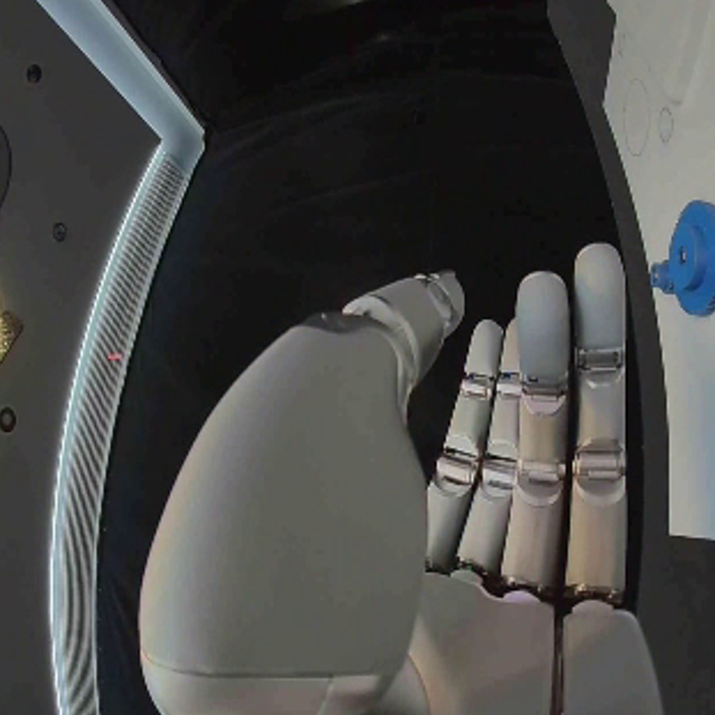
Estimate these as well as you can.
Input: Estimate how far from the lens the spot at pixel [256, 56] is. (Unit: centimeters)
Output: 125.3 cm
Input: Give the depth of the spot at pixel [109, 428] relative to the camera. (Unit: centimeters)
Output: 117.1 cm
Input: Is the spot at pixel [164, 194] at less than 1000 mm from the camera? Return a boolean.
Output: false
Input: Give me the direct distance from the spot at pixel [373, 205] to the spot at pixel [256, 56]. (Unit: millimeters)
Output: 1082 mm
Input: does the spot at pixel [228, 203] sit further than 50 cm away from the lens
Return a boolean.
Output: true
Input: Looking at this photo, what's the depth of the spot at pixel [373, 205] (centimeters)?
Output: 86.5 cm
